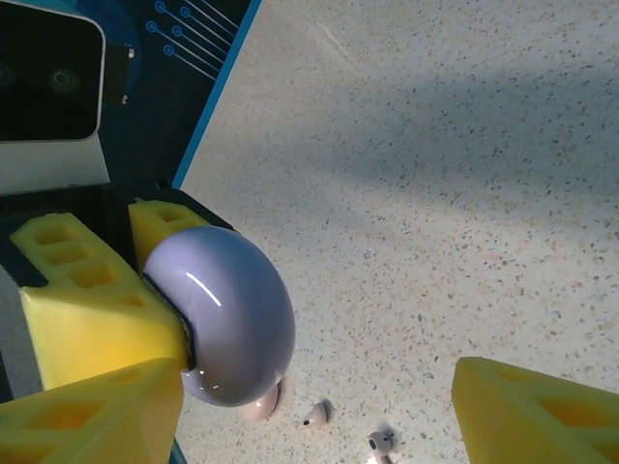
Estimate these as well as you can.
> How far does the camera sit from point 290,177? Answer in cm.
43.3
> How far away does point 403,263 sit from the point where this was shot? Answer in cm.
28.9
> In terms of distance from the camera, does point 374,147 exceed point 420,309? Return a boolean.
True
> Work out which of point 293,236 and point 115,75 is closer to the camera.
point 115,75
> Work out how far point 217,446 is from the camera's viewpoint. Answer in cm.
37.8
